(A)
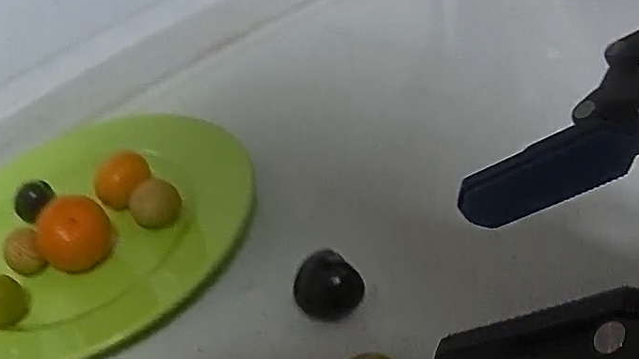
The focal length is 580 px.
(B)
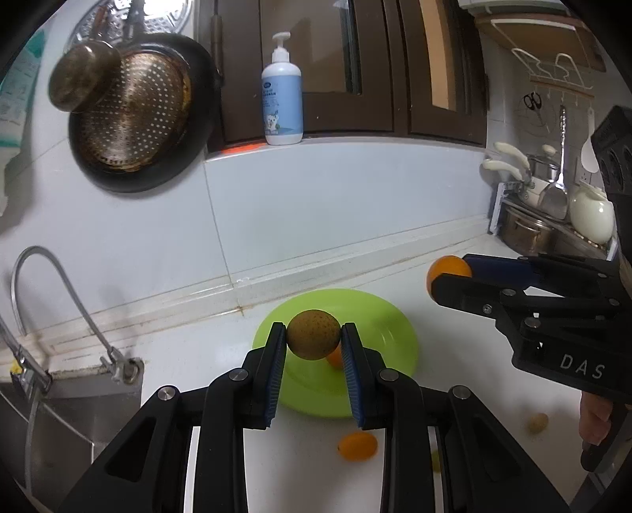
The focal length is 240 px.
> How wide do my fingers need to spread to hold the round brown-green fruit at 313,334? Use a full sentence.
For the round brown-green fruit at 313,334, the width is 25 mm.
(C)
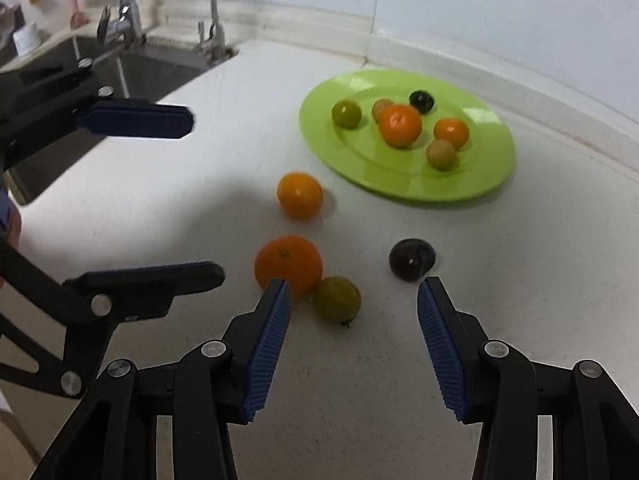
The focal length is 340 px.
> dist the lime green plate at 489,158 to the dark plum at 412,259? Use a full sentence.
The estimated distance from the dark plum at 412,259 to the lime green plate at 489,158 is 150 mm.
